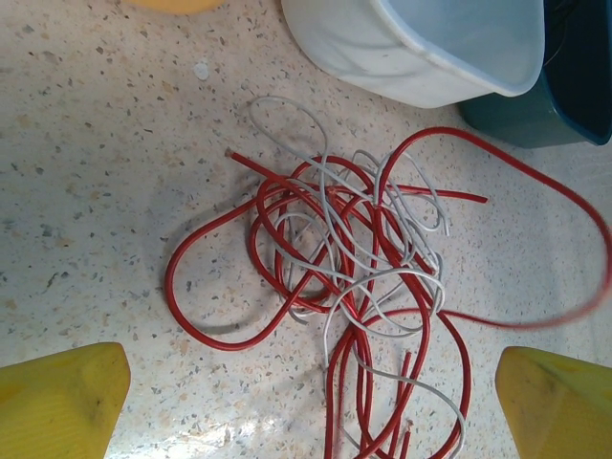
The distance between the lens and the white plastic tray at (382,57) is 6.7 in.
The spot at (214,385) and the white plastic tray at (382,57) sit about 6.5 in from each other.
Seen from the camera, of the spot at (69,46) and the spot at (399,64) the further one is the spot at (399,64).
